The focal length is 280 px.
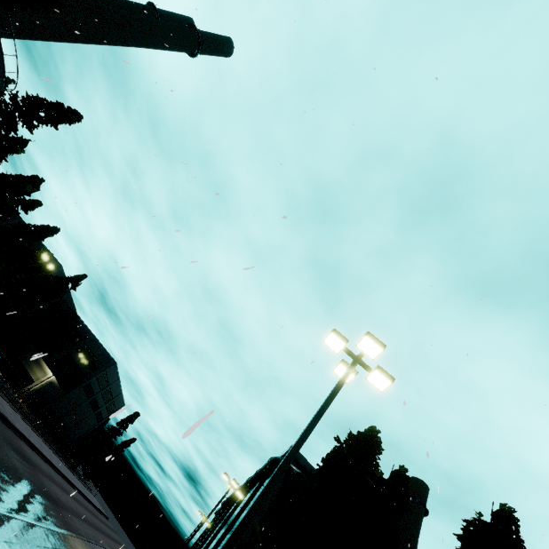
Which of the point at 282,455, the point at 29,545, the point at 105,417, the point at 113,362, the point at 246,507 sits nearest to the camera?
the point at 29,545

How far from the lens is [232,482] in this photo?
955 inches

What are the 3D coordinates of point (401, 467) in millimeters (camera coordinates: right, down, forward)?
(7133, 10754, 15766)

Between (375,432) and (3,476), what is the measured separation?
22.0m

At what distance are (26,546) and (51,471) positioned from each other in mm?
29391

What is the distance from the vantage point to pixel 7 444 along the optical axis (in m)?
20.9

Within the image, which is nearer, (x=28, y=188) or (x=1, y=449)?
(x=1, y=449)

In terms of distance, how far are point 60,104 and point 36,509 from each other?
111ft

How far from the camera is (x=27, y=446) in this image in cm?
2822

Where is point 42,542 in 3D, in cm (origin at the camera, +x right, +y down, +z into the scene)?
(-1072, 1242, 1330)

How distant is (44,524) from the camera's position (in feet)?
50.6

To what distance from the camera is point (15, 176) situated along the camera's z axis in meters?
44.8

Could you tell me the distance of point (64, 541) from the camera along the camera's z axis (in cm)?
1722

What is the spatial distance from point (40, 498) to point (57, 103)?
1354 inches

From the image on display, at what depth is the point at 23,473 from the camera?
20038 mm

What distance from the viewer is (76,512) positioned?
104 feet

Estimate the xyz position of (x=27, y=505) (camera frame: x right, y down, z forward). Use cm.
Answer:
(-1376, 1292, 1602)

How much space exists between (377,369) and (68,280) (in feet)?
160

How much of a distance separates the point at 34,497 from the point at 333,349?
23.0 metres

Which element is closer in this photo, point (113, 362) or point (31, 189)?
point (31, 189)

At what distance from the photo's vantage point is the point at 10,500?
1397cm

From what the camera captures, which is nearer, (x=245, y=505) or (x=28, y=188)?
(x=245, y=505)

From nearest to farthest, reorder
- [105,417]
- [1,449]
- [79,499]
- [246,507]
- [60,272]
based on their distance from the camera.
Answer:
[1,449], [246,507], [79,499], [60,272], [105,417]
